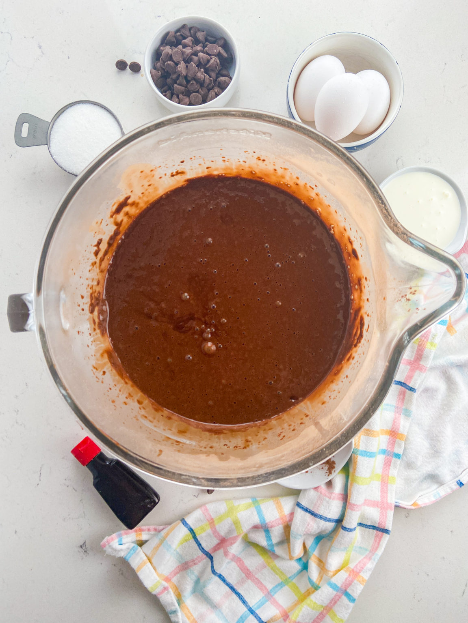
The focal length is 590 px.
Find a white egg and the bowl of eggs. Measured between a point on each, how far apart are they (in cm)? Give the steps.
White egg: at (341, 106), depth ≈ 47.3 cm
Bowl of eggs: at (346, 88), depth ≈ 46.9 cm
Gap in the image plane ≈ 1.3 cm
Depth gap = 47.3 - 46.9 = 0.4 cm
Total distance = √(gap in the image plane² + depth gap²) = √(1.3² + 0.4²) = 1.4 cm
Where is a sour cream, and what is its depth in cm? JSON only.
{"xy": [425, 205], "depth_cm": 51.9}
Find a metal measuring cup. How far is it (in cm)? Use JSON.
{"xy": [45, 128], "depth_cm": 51.3}
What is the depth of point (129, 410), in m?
0.48
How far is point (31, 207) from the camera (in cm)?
53.8
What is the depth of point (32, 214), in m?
0.54
